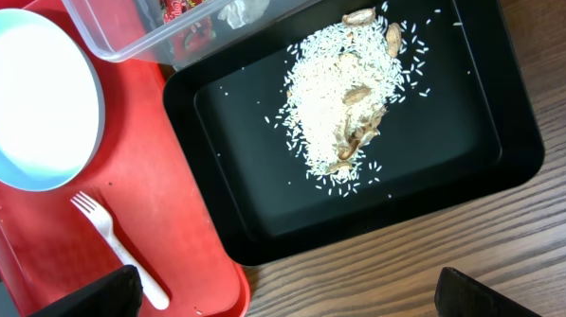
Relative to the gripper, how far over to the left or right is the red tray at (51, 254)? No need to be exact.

left by 0.29 meters

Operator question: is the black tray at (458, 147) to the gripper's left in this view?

no

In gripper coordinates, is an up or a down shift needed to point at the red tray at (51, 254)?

down

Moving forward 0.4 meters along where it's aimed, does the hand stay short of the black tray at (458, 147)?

no

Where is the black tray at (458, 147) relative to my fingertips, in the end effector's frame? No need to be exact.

right by 0.15 meters, down by 0.02 meters, forward by 0.18 meters

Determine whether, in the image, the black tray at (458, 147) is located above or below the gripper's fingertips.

above

